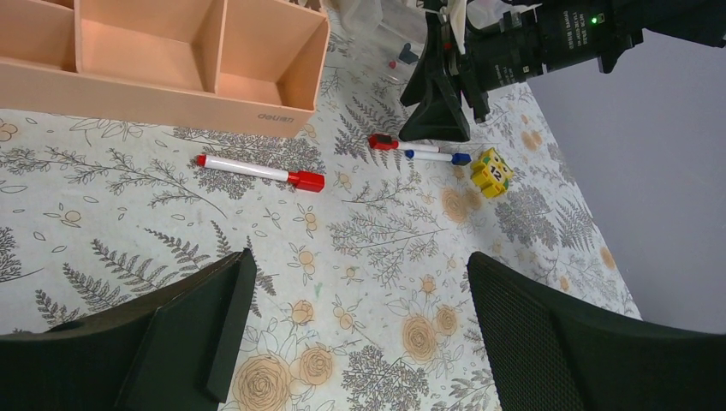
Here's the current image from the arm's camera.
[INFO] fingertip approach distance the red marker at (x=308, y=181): 0.141 m
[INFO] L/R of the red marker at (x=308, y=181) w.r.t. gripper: left
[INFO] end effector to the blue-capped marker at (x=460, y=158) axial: 0.267 m
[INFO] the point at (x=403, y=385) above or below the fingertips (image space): below
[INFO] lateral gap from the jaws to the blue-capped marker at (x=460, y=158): 0.123 m to the right
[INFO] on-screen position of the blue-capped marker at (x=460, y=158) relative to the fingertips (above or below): above
